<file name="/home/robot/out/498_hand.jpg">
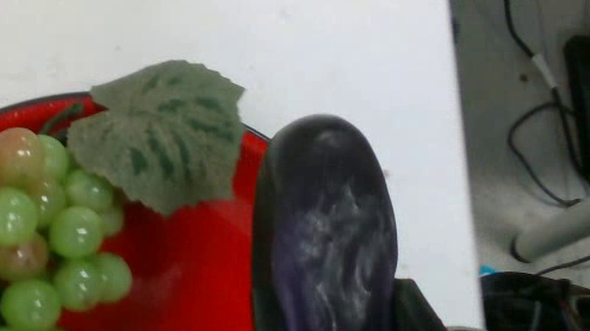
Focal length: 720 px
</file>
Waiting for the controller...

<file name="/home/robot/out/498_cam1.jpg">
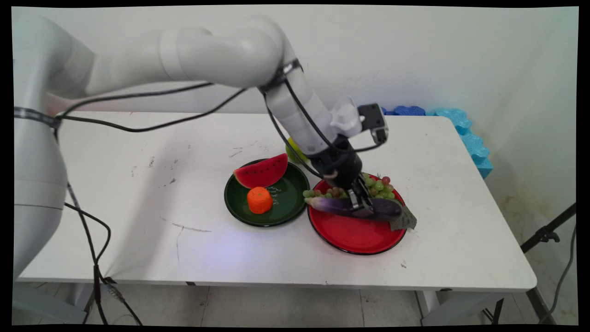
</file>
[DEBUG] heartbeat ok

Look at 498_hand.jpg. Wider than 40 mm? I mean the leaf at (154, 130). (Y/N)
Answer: Y
